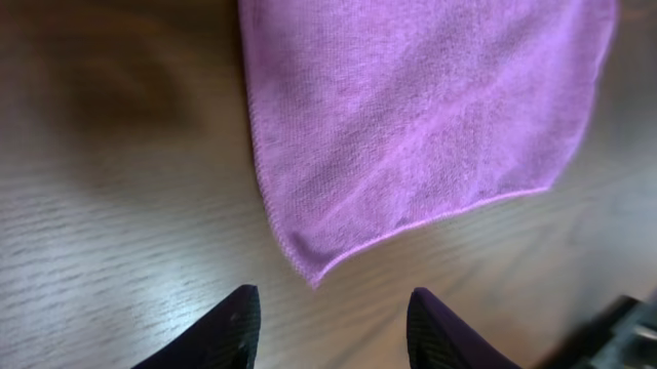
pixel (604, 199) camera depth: 38.4 centimeters
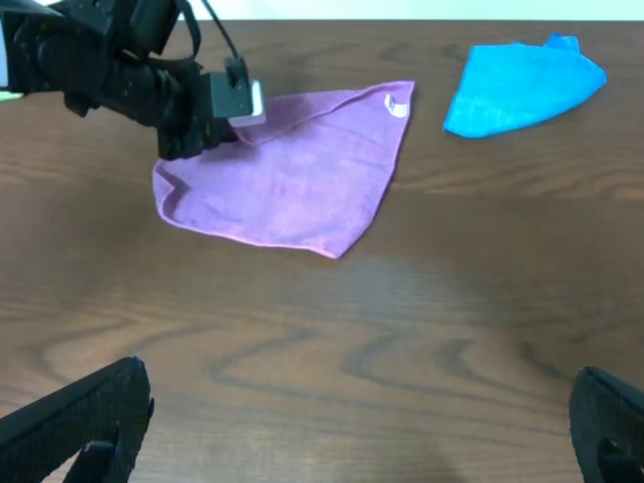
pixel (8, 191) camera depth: 59.6 centimeters
